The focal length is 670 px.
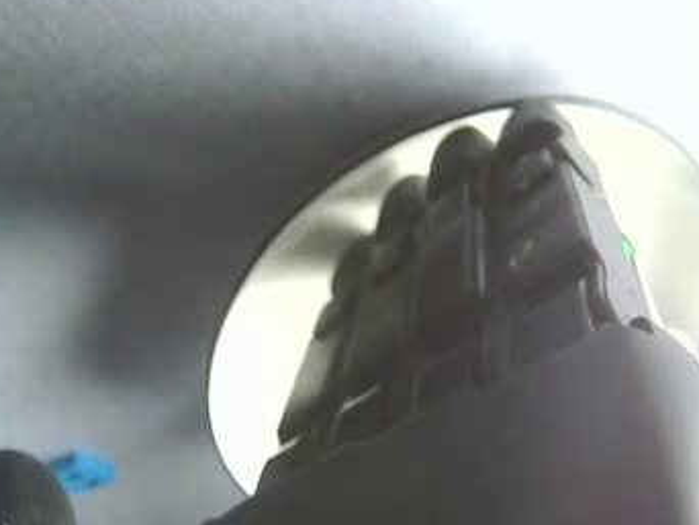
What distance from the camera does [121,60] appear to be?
0.142 meters

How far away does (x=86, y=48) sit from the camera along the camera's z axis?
0.137 meters

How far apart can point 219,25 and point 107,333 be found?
12.6 centimetres

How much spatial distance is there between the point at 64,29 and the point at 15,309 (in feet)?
0.338

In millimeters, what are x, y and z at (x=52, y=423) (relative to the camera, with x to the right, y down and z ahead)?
(-127, 69, 275)

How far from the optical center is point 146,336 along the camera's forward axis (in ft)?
0.785

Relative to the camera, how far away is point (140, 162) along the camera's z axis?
0.550 ft

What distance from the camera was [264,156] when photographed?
0.182 meters

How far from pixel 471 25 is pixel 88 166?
0.098 meters

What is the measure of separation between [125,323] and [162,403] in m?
0.077

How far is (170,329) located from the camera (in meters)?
0.242

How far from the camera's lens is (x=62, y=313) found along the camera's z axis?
21.0 centimetres

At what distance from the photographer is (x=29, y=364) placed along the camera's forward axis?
0.229m

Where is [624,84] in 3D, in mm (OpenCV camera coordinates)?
(80, -51, 208)

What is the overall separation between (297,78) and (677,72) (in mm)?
121

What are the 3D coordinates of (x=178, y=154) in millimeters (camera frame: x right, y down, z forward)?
(-43, -27, 170)

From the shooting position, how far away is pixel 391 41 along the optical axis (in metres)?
0.164

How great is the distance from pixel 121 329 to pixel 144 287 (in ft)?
0.090
